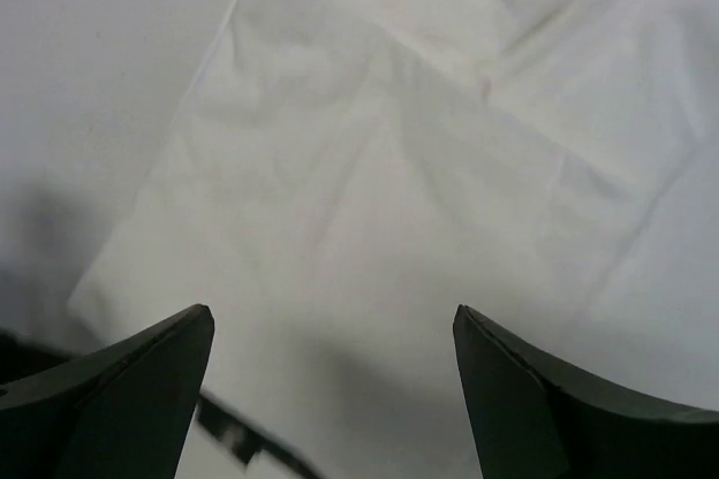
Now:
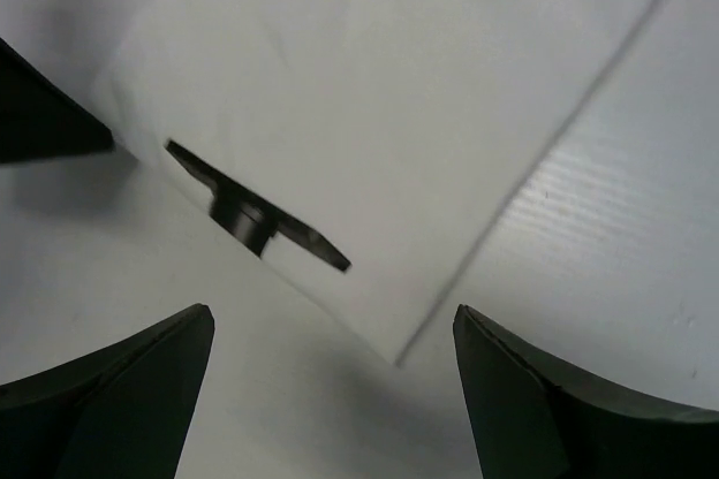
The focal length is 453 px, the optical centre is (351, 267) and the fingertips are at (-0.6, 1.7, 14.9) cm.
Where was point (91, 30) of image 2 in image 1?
[73, 235]
